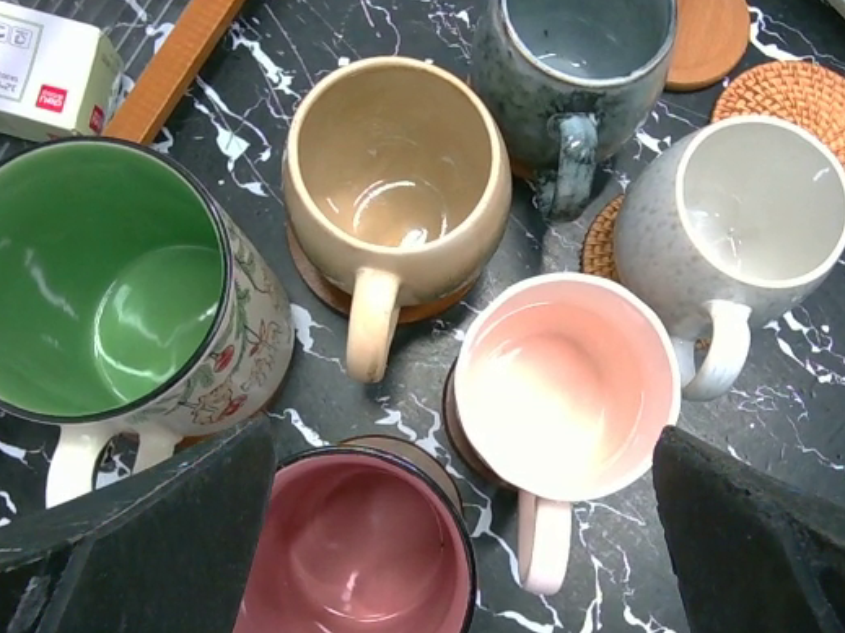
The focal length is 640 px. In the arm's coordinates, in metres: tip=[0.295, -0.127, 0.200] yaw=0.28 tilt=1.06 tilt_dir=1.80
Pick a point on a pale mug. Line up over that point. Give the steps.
Pale mug: pixel (735, 222)
Spot straight below the gripper: (435, 464)
Offset right in the image ≈ 0.148 m
Offset up in the image ≈ 0.121 m
Image right, in the arm's axes = (cos(yaw), sin(yaw)) = (cos(0.28), sin(0.28)) = (0.961, 0.276)
Image up, in the arm's axes = (-sin(yaw), cos(yaw)) = (-0.276, 0.961)
Move = offset right * image right + offset up * image up = 0.148 * (0.961, 0.276) + 0.121 * (-0.276, 0.961) = (0.109, 0.157) m
New position = tip + move = (0.295, -0.127) + (0.109, 0.157) = (0.404, 0.030) m
Distance to move = sqrt(0.109^2 + 0.157^2) = 0.191 m
Lined up before the move (within 0.02 m)? 0.191 >= 0.02, so no
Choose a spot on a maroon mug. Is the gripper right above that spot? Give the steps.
Maroon mug: pixel (355, 612)
Spot straight below the gripper: (435, 464)
Offset right in the image ≈ -0.037 m
Offset up in the image ≈ -0.072 m
Image right, in the arm's axes = (cos(yaw), sin(yaw)) = (cos(0.28), sin(0.28)) = (0.961, 0.276)
Image up, in the arm's axes = (-sin(yaw), cos(yaw)) = (-0.276, 0.961)
Move = offset right * image right + offset up * image up = -0.037 * (0.961, 0.276) + (-0.072) * (-0.276, 0.961) = (-0.016, -0.079) m
New position = tip + move = (0.295, -0.127) + (-0.016, -0.079) = (0.279, -0.206) m
Distance to move = sqrt((-0.016)^2 + (-0.079)^2) = 0.081 m
Lined up (within 0.02 m)? 0.081 >= 0.02, so no
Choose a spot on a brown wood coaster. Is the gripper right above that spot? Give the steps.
Brown wood coaster: pixel (713, 23)
Spot straight below the gripper: (435, 464)
Offset right in the image ≈ 0.161 m
Offset up in the image ≈ 0.261 m
Image right, in the arm's axes = (cos(yaw), sin(yaw)) = (cos(0.28), sin(0.28)) = (0.961, 0.276)
Image up, in the arm's axes = (-sin(yaw), cos(yaw)) = (-0.276, 0.961)
Move = offset right * image right + offset up * image up = 0.161 * (0.961, 0.276) + 0.261 * (-0.276, 0.961) = (0.083, 0.295) m
New position = tip + move = (0.295, -0.127) + (0.083, 0.295) = (0.378, 0.168) m
Distance to move = sqrt(0.083^2 + 0.295^2) = 0.306 m
Lined up (within 0.02 m)? 0.306 >= 0.02, so no
